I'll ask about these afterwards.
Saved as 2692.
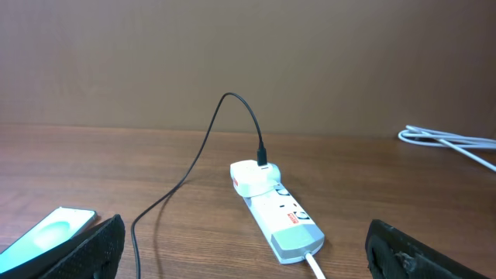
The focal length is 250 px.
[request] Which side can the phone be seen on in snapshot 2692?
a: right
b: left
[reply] b
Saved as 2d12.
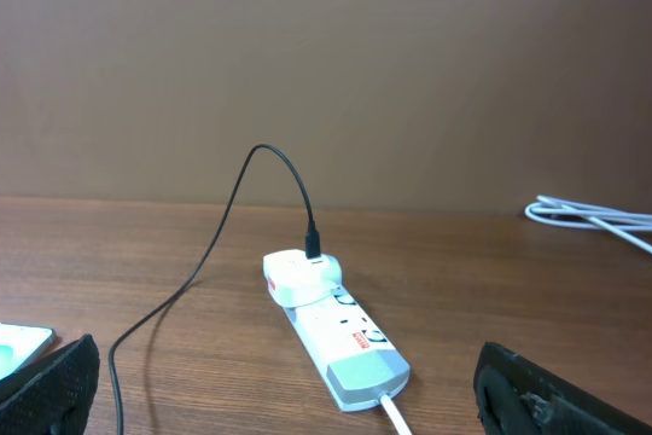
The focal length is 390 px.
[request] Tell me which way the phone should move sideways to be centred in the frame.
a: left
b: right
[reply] b
